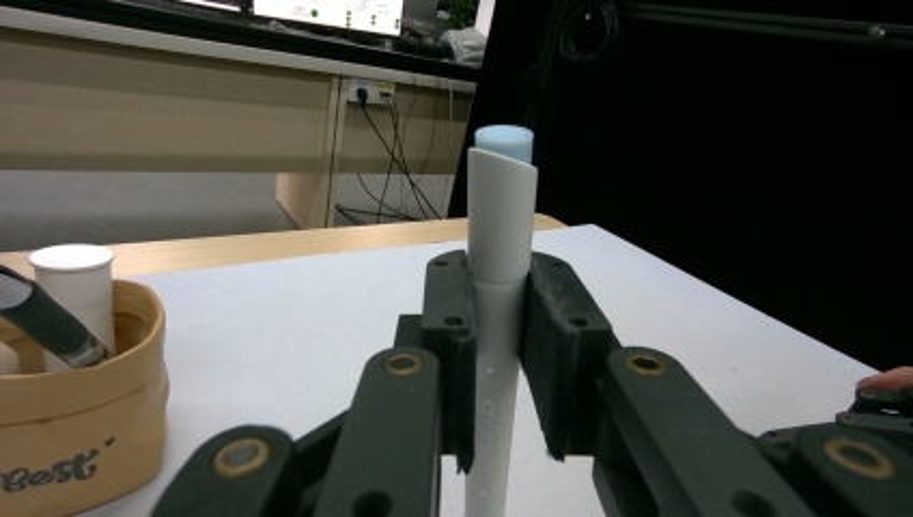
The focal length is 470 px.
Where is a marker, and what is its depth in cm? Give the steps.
Pixel: (29, 306)
Edge pixels: (32, 339), (58, 305)
Span in the image = √((58 − 32)² + (339 − 305)²) = 43 px
Physical span ≈ 1.3 cm
Depth = focal length × physical span ÷ span in the image = 470 × 1.3 ÷ 43 = 14.2 cm
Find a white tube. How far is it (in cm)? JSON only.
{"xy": [502, 175], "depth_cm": 8.9}
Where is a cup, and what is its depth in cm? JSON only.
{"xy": [72, 266], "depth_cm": 17.8}
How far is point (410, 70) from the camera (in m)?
1.147
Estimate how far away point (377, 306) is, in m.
0.381
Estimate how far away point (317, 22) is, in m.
1.775
